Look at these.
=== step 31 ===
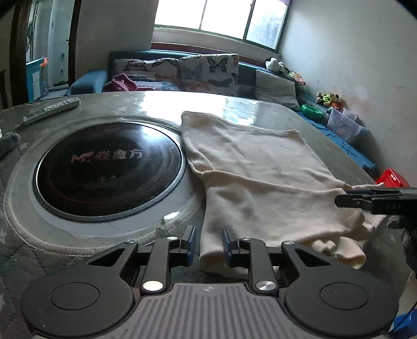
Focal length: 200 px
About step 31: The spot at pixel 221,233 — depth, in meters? 0.167 m
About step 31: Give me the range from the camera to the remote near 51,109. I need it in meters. 0.306 m
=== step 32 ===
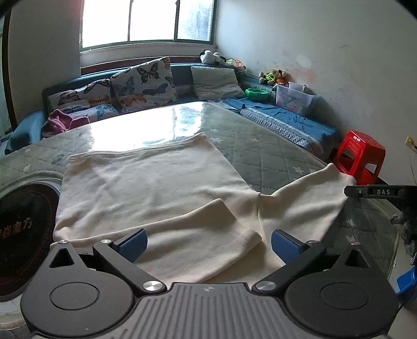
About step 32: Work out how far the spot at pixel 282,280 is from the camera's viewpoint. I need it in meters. 0.061 m
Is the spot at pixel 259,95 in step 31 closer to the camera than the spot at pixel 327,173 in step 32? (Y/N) N
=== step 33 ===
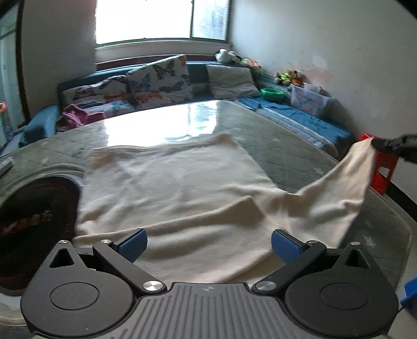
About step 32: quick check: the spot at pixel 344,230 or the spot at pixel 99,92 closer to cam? the spot at pixel 344,230
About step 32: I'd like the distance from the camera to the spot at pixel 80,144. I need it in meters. 0.365 m
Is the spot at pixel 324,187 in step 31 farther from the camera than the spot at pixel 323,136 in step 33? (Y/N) N
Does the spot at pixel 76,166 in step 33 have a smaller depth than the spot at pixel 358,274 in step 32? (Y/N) N
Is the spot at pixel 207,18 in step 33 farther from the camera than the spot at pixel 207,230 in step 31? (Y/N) Y
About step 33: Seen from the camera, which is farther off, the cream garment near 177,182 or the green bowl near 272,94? the green bowl
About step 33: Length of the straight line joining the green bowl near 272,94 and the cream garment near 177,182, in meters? 1.985 m
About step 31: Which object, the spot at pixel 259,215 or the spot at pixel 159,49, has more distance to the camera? the spot at pixel 159,49
